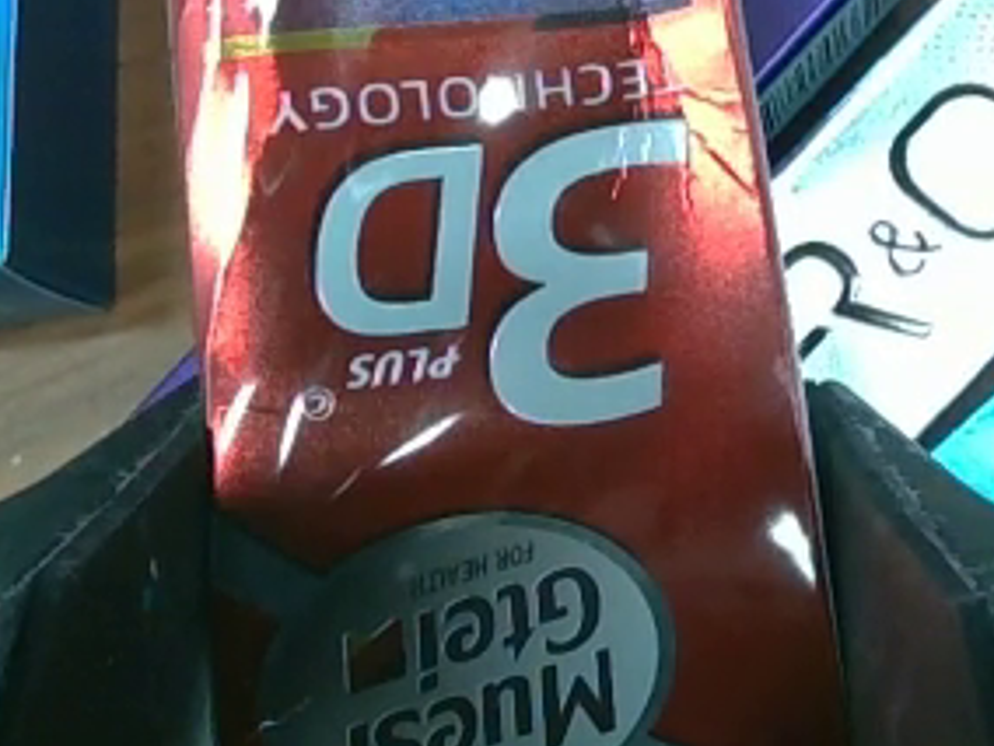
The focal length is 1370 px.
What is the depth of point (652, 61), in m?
0.127
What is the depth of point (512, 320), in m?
0.122
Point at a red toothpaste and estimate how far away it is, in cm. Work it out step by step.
Position in the image: (526, 625)
Endpoints: (183, 119), (748, 83)
Apparent span = sqrt((748 - 183)^2 + (119 - 83)^2) = 566 px
Real span: about 5.2 cm
Distance = focal length * real span / apparent span = 1370 * 5.2 / 566 = 12.6 cm
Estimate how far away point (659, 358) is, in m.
0.122
